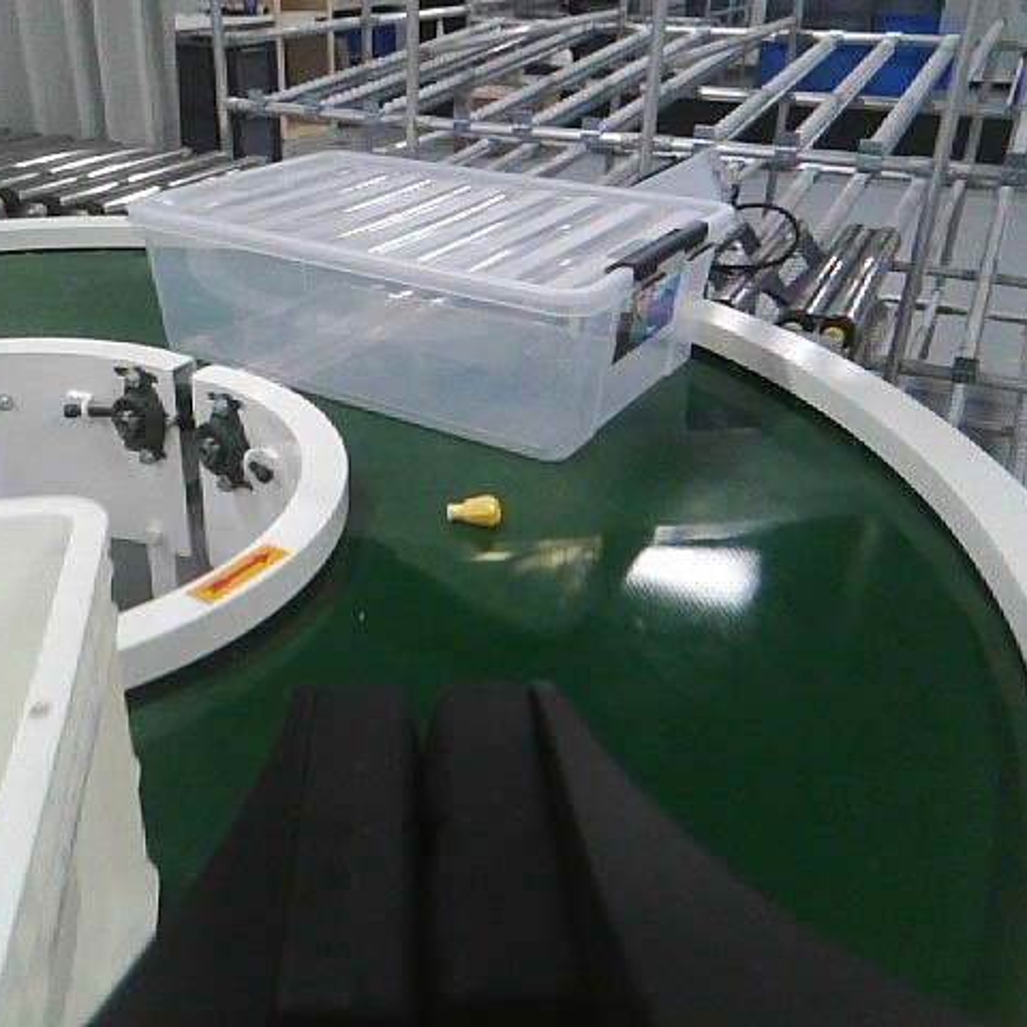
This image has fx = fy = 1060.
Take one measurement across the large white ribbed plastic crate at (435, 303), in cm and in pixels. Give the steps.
Physical span ≈ 61.4 cm
Opposite edges: (156, 268), (688, 336)
Apparent span = √((688 - 156)² + (336 - 268)²) = 536 px
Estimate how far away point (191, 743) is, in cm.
65.1
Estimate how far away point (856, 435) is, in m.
1.033
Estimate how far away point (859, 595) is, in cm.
78.2
